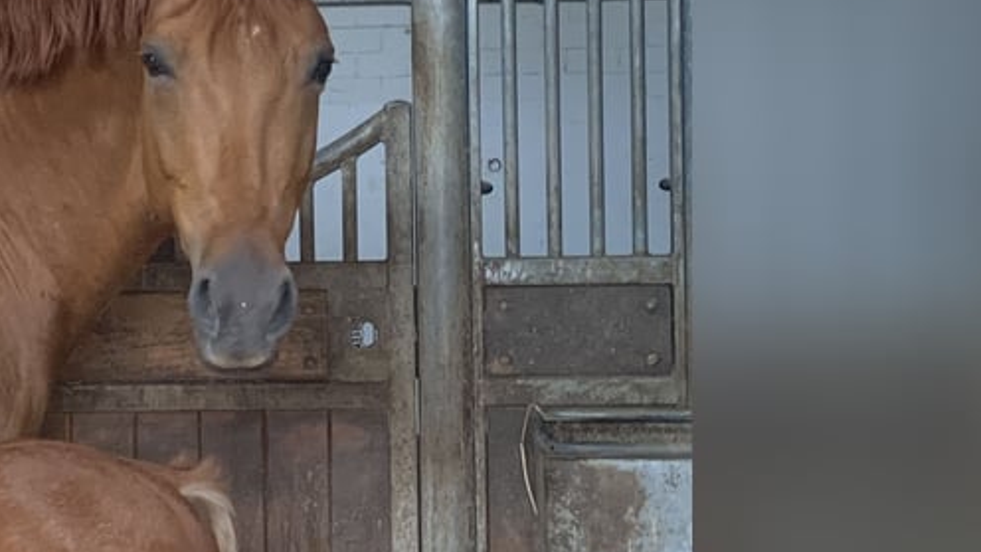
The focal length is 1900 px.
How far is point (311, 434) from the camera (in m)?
3.186
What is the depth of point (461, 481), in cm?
314.6
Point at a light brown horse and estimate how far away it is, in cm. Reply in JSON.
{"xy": [74, 163], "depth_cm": 284.2}
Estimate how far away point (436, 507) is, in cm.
314.8
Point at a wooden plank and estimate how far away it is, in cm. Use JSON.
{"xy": [173, 349], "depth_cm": 316.4}
